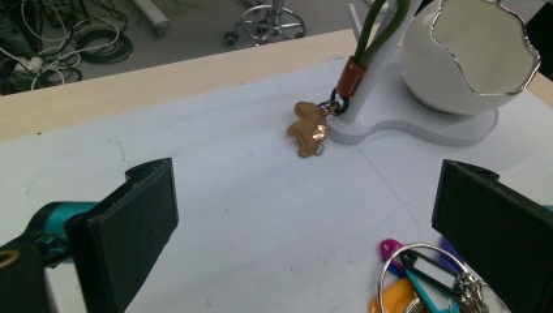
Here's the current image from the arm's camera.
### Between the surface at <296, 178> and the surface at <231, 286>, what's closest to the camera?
surface at <231, 286>

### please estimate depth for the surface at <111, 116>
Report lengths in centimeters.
27.3

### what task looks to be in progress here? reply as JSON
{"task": "unclear, possibly picking up or hanging key rings or charms", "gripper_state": "open", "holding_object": false}

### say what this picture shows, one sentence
An open black gripper over a white table with a brown animal charm on a green cord, a white wavy-rimmed bowl and a ring of colorful tags.

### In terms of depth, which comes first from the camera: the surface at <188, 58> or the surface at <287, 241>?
surface at <287, 241>

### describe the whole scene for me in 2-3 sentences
A view between two black gripper jaws over a scuffed white tabletop with a wooden edge. Toward the back there's a white stand with a green cord and a brown animal-shaped charm hanging by it, next to a white bowl with a wavy dark rim, and a ring of colorful tags sits at the lower right. Beyond the table are tangled cables and a wheeled chair or stool base on a grey floor.

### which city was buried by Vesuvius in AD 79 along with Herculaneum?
Pompeii

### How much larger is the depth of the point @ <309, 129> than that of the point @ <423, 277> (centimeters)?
7.0

